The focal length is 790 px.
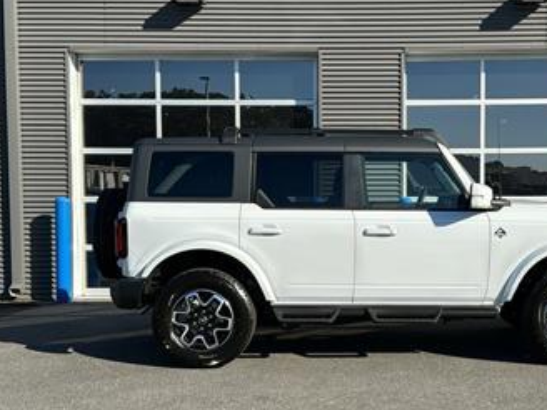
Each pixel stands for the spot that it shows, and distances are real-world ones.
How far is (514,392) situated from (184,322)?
8.94 feet

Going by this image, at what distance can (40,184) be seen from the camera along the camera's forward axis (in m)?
10.6

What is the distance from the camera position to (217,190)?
6.77 meters

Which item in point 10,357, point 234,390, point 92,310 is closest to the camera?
point 234,390

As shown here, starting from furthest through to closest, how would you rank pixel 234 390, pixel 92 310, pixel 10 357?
pixel 92 310
pixel 10 357
pixel 234 390

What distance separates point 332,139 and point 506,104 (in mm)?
4295

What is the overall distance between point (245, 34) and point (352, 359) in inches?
202

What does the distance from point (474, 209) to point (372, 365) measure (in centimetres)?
156

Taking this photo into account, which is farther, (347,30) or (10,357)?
(347,30)

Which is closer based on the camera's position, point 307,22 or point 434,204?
point 434,204

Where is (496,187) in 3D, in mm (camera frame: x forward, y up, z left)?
(10130, 233, -2903)

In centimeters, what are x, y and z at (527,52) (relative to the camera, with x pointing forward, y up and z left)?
(1005, 198, -329)

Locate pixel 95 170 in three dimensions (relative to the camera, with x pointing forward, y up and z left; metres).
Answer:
(10.86, 0.45, 2.34)

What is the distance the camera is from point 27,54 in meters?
10.6

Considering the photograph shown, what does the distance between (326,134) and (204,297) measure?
5.73ft

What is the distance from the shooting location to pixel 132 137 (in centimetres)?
1079

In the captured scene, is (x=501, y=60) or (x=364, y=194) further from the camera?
(x=501, y=60)

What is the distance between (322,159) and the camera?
22.1 ft

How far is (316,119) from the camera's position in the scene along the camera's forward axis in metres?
10.4

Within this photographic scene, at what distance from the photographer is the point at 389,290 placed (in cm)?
657

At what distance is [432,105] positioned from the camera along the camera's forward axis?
10297mm

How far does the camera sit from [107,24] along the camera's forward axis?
34.6 feet

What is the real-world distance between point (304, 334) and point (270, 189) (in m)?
1.88
